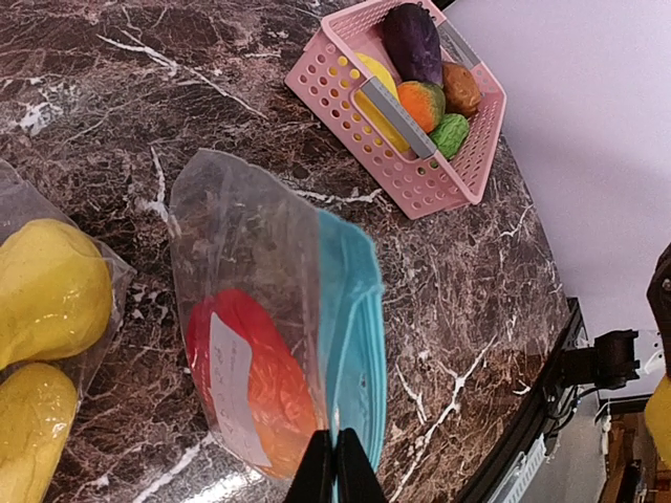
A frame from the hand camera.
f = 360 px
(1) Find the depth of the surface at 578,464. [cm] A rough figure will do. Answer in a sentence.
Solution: The estimated depth of the surface at 578,464 from the camera is 51 cm.
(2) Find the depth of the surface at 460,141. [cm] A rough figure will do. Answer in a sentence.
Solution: The estimated depth of the surface at 460,141 from the camera is 41 cm.
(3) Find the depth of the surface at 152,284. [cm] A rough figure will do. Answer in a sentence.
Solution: The estimated depth of the surface at 152,284 from the camera is 21 cm.
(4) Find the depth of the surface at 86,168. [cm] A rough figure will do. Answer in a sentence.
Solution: The estimated depth of the surface at 86,168 from the camera is 20 cm.
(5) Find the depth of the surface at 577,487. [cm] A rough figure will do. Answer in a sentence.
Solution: The estimated depth of the surface at 577,487 from the camera is 50 cm.
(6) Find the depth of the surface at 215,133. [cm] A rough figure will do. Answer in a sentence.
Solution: The estimated depth of the surface at 215,133 from the camera is 26 cm.
